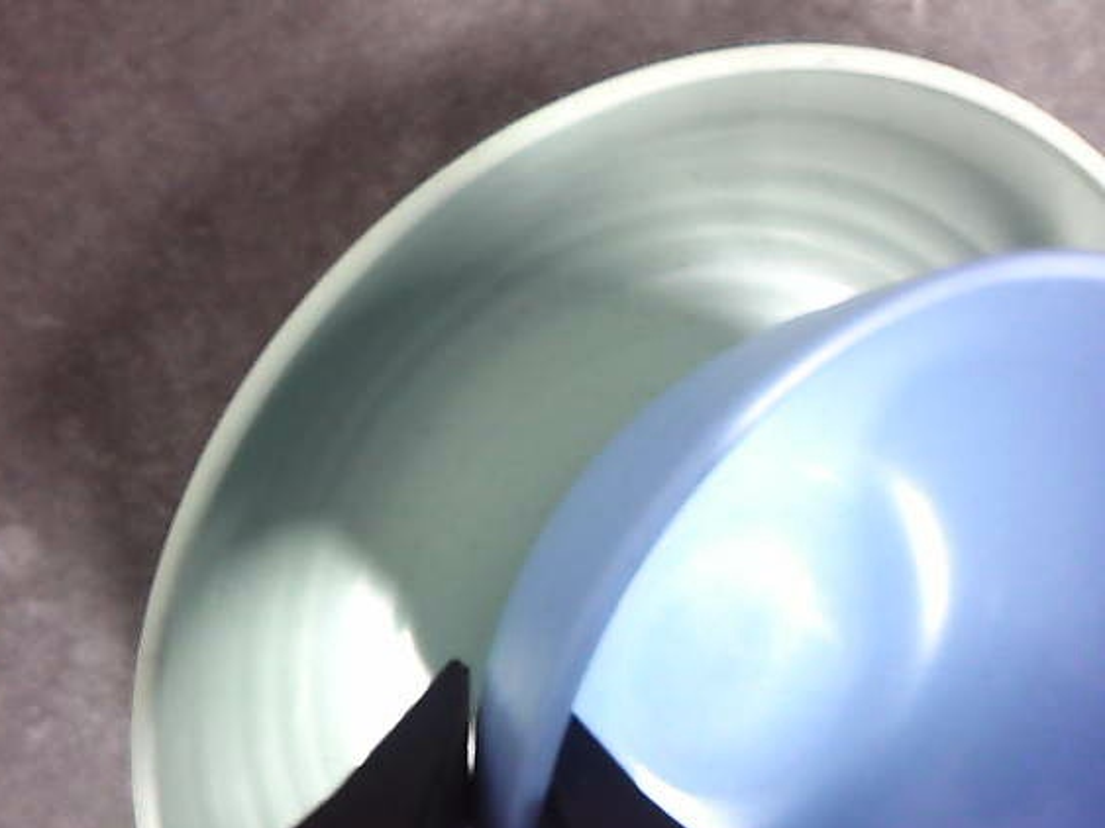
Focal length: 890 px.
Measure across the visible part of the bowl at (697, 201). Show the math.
Physical span ≈ 14.5 cm
Edges: (137, 673), (957, 72)
Apparent span = sqrt((957 - 137)^2 + (673 - 72)^2) = 1017 px
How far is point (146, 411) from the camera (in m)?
0.135
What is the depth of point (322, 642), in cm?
14.2
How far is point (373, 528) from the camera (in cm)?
14.5
